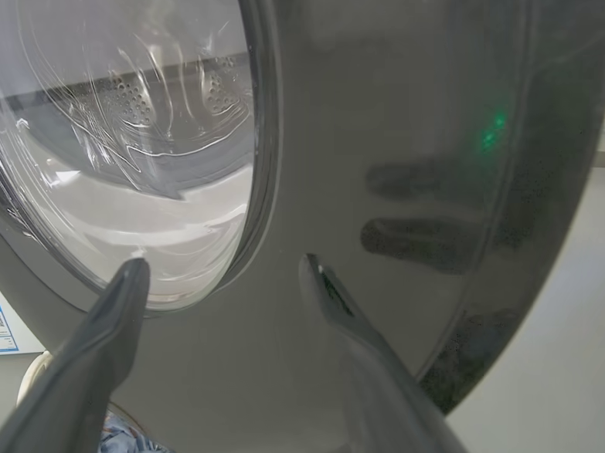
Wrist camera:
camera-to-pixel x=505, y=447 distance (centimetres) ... 57.8
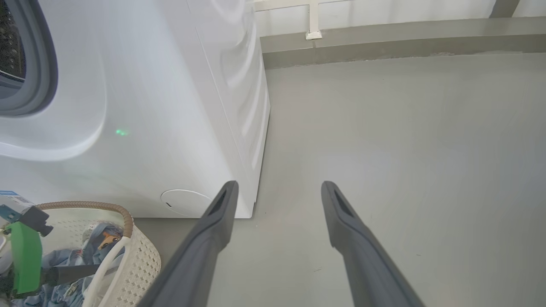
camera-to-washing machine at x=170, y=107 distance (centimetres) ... 22.4
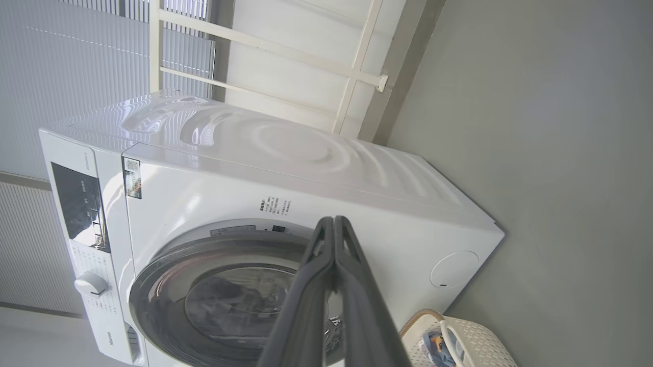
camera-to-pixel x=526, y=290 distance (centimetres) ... 44.1
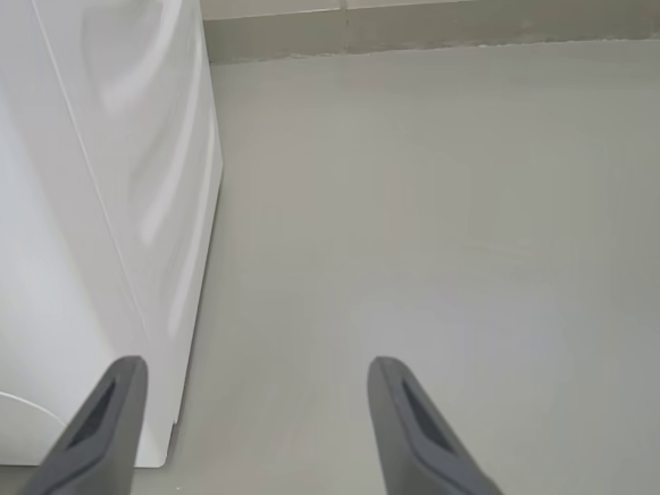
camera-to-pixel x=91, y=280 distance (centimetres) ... 25.6
